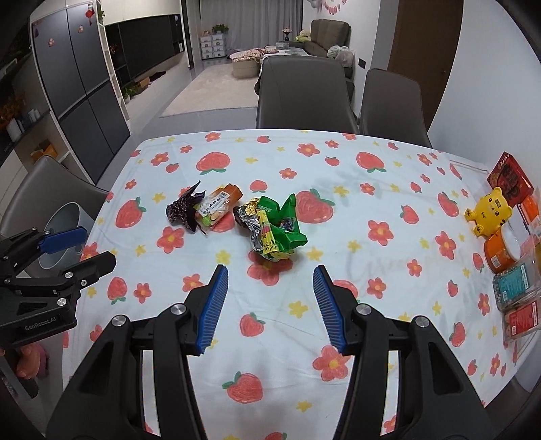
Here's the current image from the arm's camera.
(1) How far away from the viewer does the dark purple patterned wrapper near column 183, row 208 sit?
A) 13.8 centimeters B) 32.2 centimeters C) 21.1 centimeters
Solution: B
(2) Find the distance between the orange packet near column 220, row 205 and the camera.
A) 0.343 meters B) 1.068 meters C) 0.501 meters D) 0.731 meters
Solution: A
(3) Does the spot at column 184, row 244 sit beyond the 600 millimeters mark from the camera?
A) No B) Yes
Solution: A
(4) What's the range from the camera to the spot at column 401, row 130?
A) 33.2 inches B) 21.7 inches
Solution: A
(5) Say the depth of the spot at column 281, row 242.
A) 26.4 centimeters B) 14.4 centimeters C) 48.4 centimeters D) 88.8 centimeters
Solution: A
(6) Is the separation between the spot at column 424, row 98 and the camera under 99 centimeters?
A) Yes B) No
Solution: B
